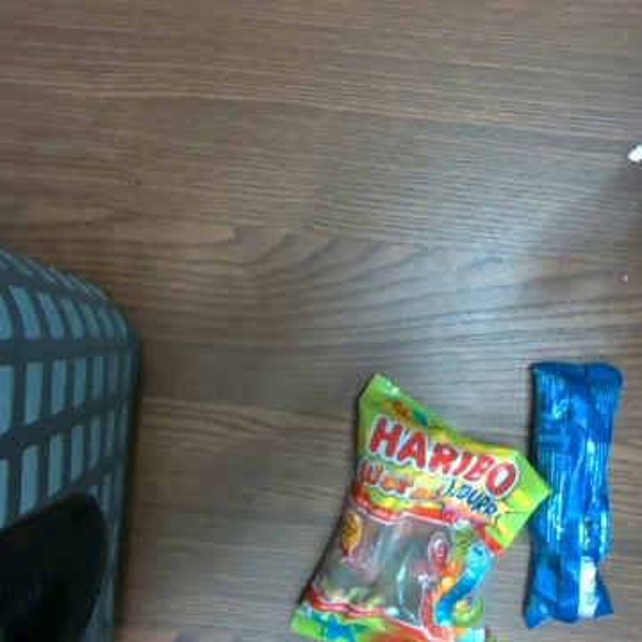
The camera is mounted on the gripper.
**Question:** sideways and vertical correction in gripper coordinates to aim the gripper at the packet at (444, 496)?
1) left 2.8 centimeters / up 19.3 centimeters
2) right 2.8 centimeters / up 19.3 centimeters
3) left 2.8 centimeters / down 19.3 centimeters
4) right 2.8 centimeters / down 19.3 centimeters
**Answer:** 4

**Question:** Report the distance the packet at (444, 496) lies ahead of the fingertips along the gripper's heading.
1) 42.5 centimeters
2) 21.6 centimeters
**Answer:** 2

